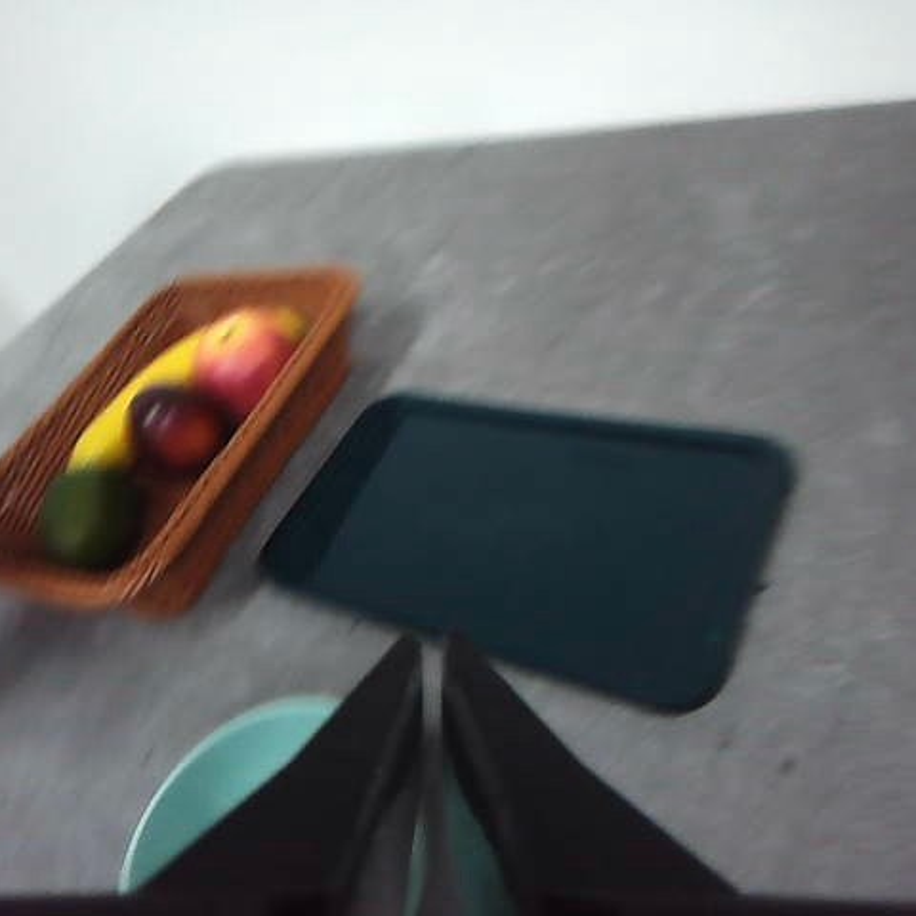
Input: Sweeping left in the camera image, does the gripper travel away from or toward the avocado near (90, 512)?
a: away from b: toward
Output: b: toward
Input: Would you need to subtract from the teal bowl near (201, 789)'s x-coordinate to reach the centre's x?
a: yes b: no
Output: b: no
Input: If the avocado near (90, 512) is the target, which direction of camera turn would worsen the aim, left or right?
a: left b: right
Output: b: right
Input: With the least rotation, the arm should get the teal bowl near (201, 789) off the edge of the image. Should the camera yaw right or left?
a: left b: right
Output: b: right
